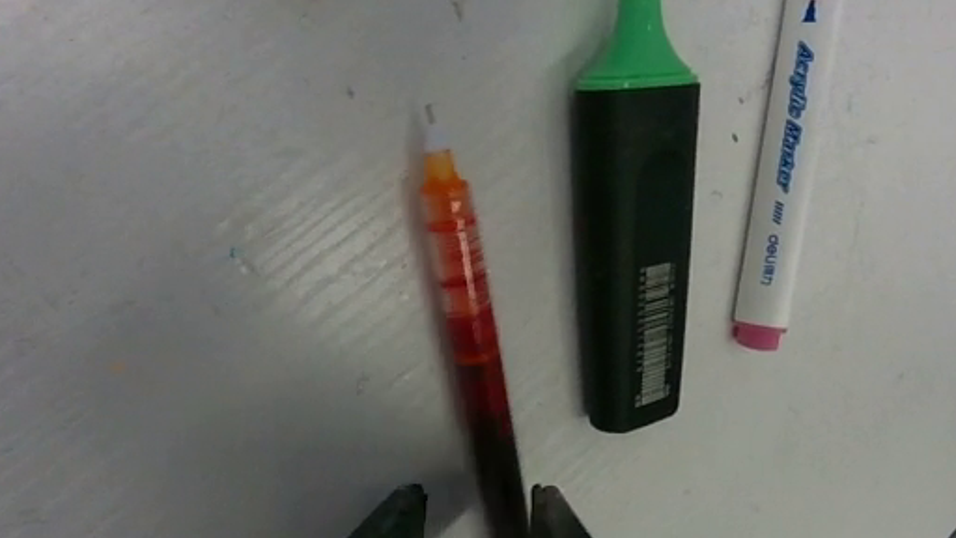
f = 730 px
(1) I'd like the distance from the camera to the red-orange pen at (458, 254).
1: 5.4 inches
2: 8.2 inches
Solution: 1
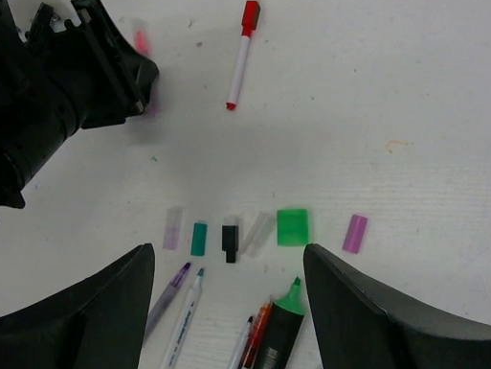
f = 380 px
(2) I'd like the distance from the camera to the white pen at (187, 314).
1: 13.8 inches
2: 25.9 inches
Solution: 1
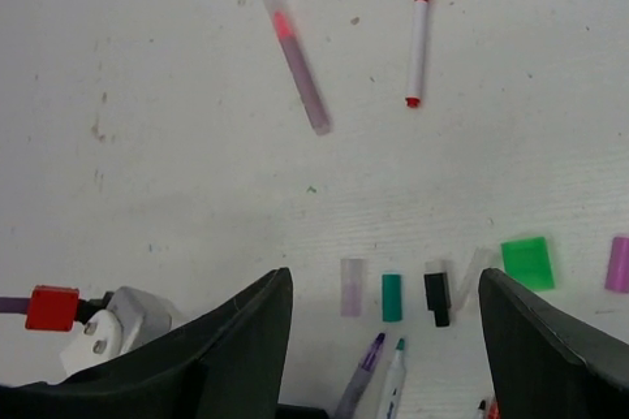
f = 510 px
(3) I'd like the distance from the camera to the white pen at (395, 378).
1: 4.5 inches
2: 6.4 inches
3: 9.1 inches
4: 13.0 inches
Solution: 4
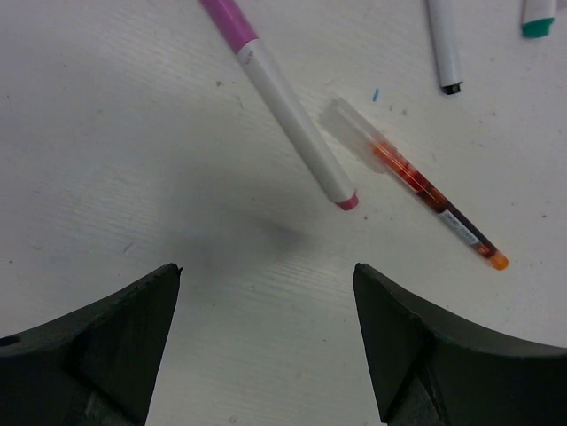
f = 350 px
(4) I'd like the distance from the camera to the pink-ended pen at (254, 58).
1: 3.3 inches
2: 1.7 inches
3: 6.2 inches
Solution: 3
